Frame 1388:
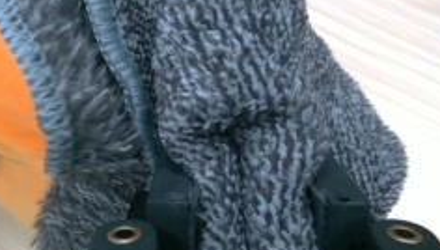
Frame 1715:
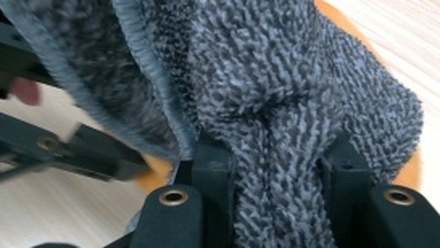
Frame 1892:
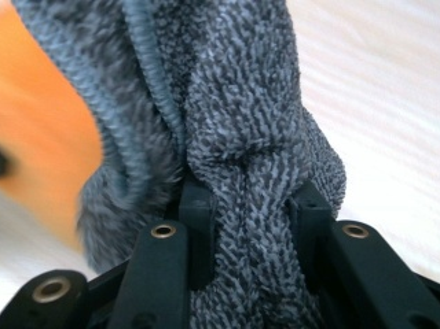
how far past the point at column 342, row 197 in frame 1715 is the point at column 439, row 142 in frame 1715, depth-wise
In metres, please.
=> 0.16
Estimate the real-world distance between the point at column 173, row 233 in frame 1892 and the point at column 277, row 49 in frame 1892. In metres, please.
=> 0.05
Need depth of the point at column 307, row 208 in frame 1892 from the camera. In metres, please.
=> 0.07
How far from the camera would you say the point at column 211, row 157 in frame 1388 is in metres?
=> 0.08
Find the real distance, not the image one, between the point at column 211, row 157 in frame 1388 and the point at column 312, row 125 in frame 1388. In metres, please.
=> 0.02
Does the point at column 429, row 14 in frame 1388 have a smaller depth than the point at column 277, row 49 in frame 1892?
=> no
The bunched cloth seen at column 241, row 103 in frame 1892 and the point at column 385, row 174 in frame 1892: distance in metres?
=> 0.17
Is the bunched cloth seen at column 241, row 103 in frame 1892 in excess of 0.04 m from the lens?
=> yes
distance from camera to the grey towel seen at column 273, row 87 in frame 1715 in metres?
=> 0.08
